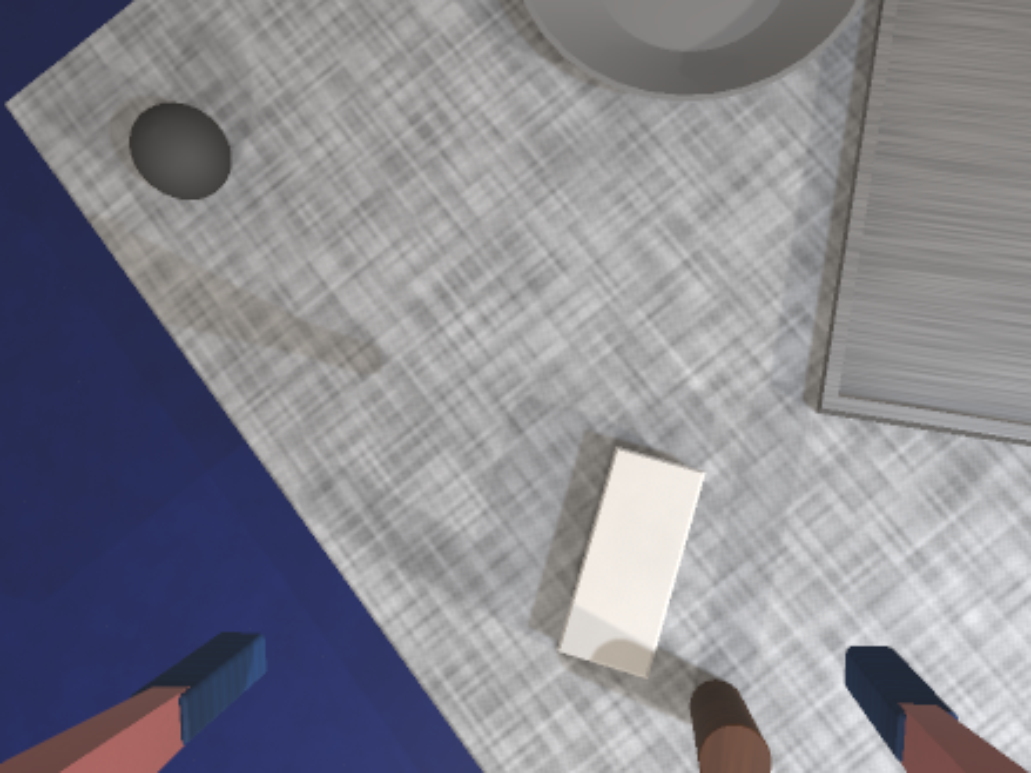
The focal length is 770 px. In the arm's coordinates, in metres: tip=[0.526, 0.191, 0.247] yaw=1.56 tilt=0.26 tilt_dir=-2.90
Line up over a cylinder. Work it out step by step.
Cylinder: pixel (729, 741)
Spot straight below the gripper: (617, 596)
Error right in the picture: about 0.040 m
Error up in the picture: about -0.043 m
Picture right, in the arm's axes = (cos(yaw), sin(yaw)) = (cos(1.56), sin(1.56)) = (0.011, 1.000)
Picture up, in the arm's axes = (-sin(yaw), cos(yaw)) = (-1.000, 0.011)
Move = error right * picture right + error up * picture up = 0.040 * (0.011, 1.000) + (-0.043) * (-1.000, 0.011) = (0.043, 0.040) m
Target = tip + move = (0.526, 0.191) + (0.043, 0.040) = (0.569, 0.231) m
Length of the move = sqrt(0.043^2 + 0.040^2) = 0.059 m
Lined up before the move (within 0.02 m)? 0.059 >= 0.02, so no
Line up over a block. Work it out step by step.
Block: pixel (630, 562)
Spot straight below the gripper: (617, 596)
Error right in the picture: about 0.005 m
Error up in the picture: about 0.014 m
Picture right, in the arm's axes = (cos(yaw), sin(yaw)) = (cos(1.56), sin(1.56)) = (0.011, 1.000)
Picture up, in the arm's axes = (-sin(yaw), cos(yaw)) = (-1.000, 0.011)
Move = error right * picture right + error up * picture up = 0.005 * (0.011, 1.000) + 0.014 * (-1.000, 0.011) = (-0.014, 0.005) m
Target = tip + move = (0.526, 0.191) + (-0.014, 0.005) = (0.512, 0.196) m
Length of the move = sqrt((-0.014)^2 + 0.005^2) = 0.015 m
Lined up before the move (within 0.02 m)? 0.015 < 0.02, so yes
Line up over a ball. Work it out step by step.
Ball: pixel (179, 151)
Spot straight below the gripper: (617, 596)
Error right in the picture: about -0.200 m
Error up in the picture: about 0.195 m
Picture right, in the arm's axes = (cos(yaw), sin(yaw)) = (cos(1.56), sin(1.56)) = (0.011, 1.000)
Picture up, in the arm's axes = (-sin(yaw), cos(yaw)) = (-1.000, 0.011)
Move = error right * picture right + error up * picture up = -0.200 * (0.011, 1.000) + 0.195 * (-1.000, 0.011) = (-0.197, -0.198) m
Target = tip + move = (0.526, 0.191) + (-0.197, -0.198) = (0.329, -0.007) m
Length of the move = sqrt((-0.197)^2 + (-0.198)^2) = 0.279 m
Lined up before the move (within 0.02 m)? 0.279 >= 0.02, so no
